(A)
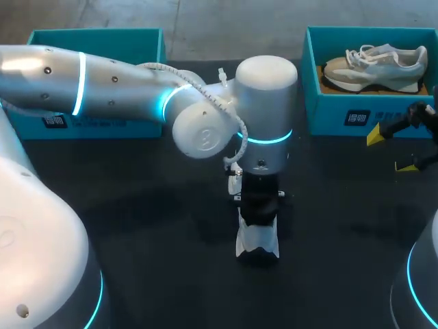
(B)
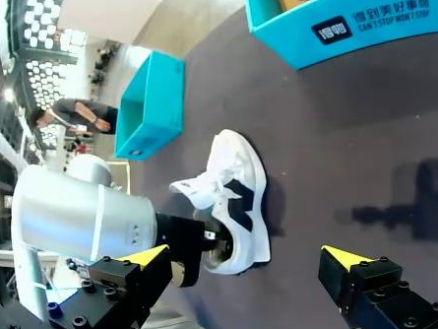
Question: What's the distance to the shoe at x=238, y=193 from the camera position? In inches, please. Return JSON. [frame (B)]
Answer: {"value_in": 14.7}

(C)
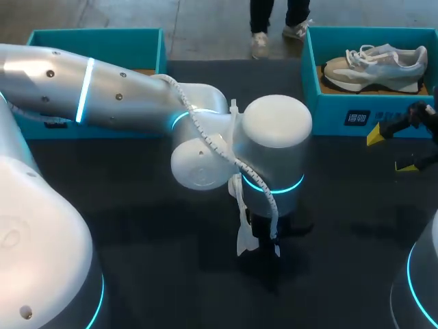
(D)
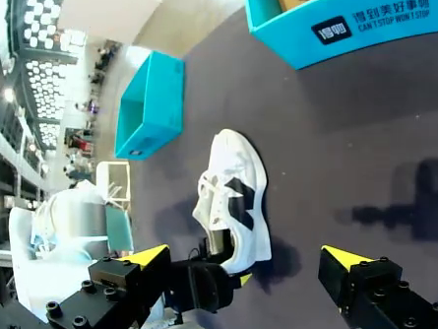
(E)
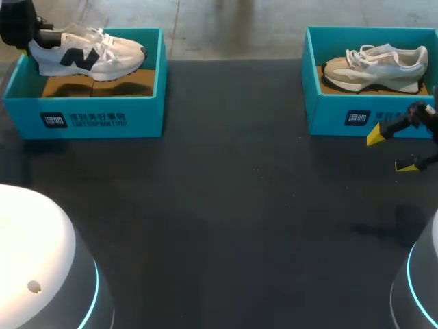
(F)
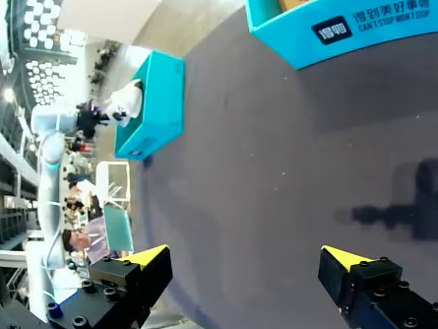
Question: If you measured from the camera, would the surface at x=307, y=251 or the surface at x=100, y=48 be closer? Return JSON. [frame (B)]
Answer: {"value": "surface at x=307, y=251"}

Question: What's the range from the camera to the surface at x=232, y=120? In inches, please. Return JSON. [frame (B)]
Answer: {"value_in": 19.1}

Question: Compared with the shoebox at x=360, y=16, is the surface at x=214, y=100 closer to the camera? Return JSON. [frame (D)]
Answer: {"value": false}

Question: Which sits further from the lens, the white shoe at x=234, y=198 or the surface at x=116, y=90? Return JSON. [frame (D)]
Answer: {"value": "surface at x=116, y=90"}

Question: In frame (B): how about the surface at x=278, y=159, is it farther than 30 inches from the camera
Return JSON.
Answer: {"value": false}

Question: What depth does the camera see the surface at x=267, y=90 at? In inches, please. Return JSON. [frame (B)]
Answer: {"value_in": 16.3}

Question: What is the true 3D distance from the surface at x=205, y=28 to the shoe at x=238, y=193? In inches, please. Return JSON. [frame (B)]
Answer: {"value_in": 101.5}

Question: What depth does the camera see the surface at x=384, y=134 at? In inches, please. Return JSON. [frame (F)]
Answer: {"value_in": 9.2}

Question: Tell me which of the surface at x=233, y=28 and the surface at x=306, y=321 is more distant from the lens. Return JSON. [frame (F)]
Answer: {"value": "surface at x=233, y=28"}

